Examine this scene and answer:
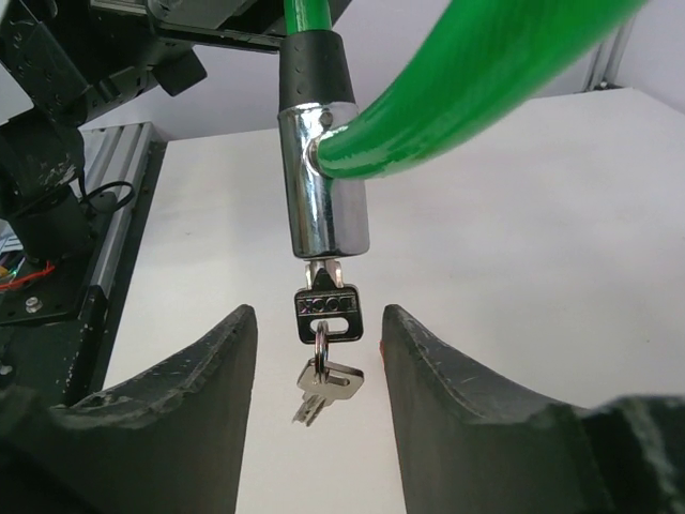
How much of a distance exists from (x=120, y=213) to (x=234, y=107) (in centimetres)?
28.2

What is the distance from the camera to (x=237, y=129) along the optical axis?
0.72 metres

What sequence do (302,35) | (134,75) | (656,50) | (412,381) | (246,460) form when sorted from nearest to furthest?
(412,381), (302,35), (134,75), (246,460), (656,50)

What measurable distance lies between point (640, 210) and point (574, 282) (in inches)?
5.67

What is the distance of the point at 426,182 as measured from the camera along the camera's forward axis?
0.53 meters

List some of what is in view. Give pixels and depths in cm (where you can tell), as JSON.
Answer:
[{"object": "white counter", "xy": [589, 277], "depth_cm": 40.6}, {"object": "chrome lock cylinder", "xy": [324, 194], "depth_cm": 11.2}, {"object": "spare silver key", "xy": [324, 389], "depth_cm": 12.4}, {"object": "black-headed key", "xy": [329, 313], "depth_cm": 12.0}, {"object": "thick green plastic-coated cable", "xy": [471, 74]}]

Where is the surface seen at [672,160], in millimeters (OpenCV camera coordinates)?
(383, -113, 550)

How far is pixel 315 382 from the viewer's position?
124 mm

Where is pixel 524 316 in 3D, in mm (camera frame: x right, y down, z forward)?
(146, 48, 375)

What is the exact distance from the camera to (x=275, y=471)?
0.928 feet

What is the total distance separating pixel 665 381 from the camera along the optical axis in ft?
1.07

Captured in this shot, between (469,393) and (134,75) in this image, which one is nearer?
(469,393)

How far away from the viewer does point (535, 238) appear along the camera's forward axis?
449 millimetres

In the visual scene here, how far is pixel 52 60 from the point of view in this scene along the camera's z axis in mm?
246

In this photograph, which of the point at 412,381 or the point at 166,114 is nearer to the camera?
the point at 412,381

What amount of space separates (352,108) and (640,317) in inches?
14.05

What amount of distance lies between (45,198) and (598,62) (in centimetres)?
80.9

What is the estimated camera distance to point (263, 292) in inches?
15.90
